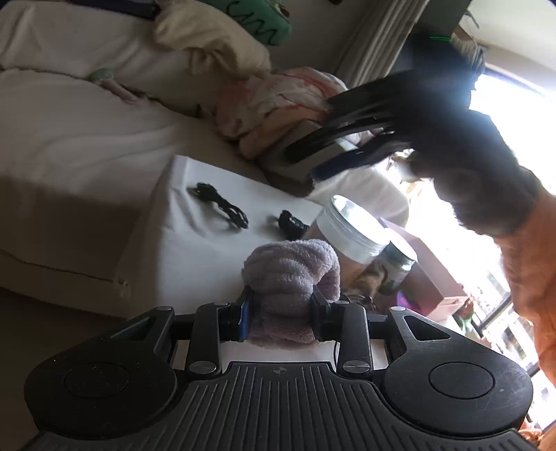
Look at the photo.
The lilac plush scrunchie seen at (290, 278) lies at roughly 13 centimeters from the camera.
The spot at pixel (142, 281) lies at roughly 21 centimeters from the camera.
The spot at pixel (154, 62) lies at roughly 68 centimeters from the camera.
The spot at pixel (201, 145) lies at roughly 63 centimeters from the camera.
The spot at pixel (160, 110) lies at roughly 69 centimeters from the camera.
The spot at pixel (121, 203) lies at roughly 37 centimeters from the camera.
